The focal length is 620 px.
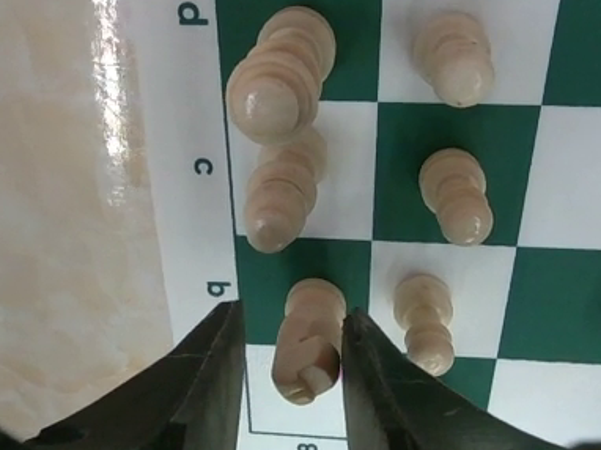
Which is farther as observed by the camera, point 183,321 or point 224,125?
point 183,321

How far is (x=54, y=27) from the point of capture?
0.478 ft

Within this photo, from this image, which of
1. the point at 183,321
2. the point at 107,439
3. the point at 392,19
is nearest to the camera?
the point at 107,439

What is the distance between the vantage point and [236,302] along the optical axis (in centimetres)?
15.8

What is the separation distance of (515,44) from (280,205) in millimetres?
64

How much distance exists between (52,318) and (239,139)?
0.288 ft

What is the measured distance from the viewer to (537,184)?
0.494 feet

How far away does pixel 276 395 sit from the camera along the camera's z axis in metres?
0.19

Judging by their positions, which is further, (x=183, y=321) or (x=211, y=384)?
(x=183, y=321)

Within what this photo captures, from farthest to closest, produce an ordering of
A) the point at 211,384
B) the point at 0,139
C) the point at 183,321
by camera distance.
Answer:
1. the point at 183,321
2. the point at 0,139
3. the point at 211,384

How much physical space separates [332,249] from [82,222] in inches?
2.76

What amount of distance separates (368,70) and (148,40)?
2.04 inches

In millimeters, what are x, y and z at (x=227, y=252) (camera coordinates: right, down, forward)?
(-20, 8, 169)

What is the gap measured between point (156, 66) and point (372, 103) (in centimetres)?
5.2

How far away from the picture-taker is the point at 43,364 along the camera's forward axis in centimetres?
19.8

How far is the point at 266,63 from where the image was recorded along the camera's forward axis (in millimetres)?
100

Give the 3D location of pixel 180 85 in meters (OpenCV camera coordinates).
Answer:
(-0.029, -0.033, 0.148)

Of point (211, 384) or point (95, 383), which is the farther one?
point (95, 383)

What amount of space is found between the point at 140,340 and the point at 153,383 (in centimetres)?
9.8

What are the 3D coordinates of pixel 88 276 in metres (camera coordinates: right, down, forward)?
(-0.062, 0.015, 0.179)

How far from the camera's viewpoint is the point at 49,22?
14.5 cm

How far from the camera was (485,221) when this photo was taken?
128 millimetres

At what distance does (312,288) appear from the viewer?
0.17 meters
